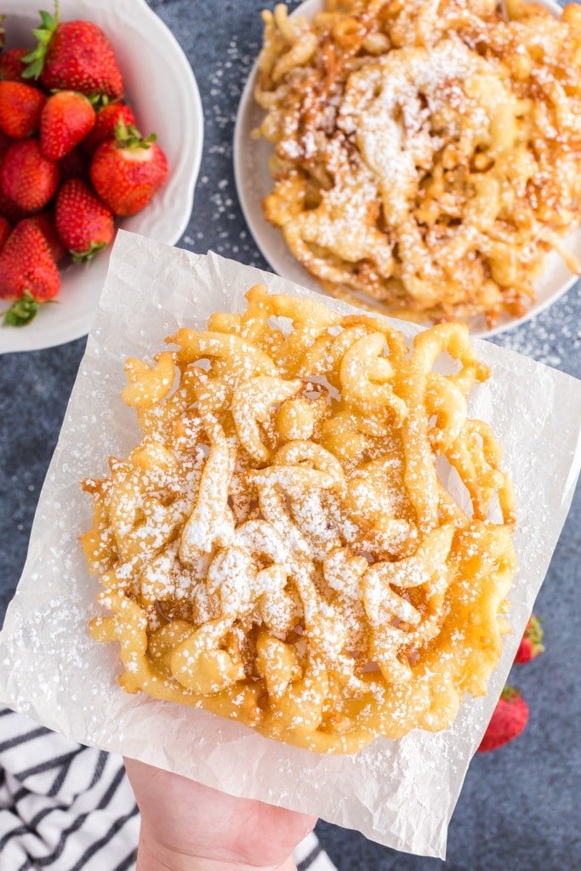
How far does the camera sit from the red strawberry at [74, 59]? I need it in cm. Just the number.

57.5

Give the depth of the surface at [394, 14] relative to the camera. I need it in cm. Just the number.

60.6

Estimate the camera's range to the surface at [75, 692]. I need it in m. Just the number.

0.507

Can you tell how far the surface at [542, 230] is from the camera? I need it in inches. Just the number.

24.1

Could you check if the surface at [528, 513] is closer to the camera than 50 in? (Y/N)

Y

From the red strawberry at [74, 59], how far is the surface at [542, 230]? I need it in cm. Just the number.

22.9

